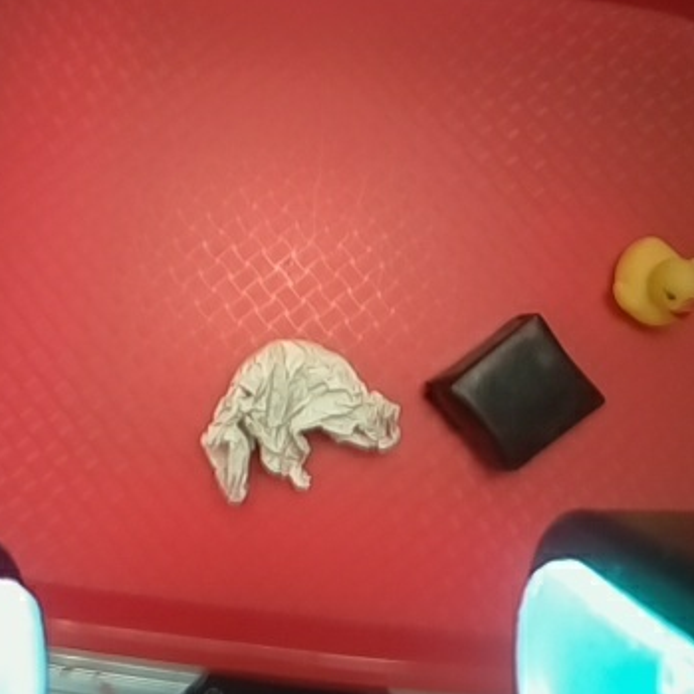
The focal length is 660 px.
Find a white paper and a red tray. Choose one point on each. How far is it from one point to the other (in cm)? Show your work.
White paper: at (294, 415), depth ≈ 27.7 cm
Red tray: at (250, 94), depth ≈ 30.4 cm
Gap in the image plane ≈ 14.8 cm
Depth gap = 30.4 − 27.7 = 2.7 cm
Distance = √(gap in the image plane² + depth gap²) = √(14.8² + 2.7²) = 15.0 cm
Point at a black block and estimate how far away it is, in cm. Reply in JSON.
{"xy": [514, 389], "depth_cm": 26.3}
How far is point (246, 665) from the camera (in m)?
0.26
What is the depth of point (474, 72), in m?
0.30
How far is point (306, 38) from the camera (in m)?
0.31
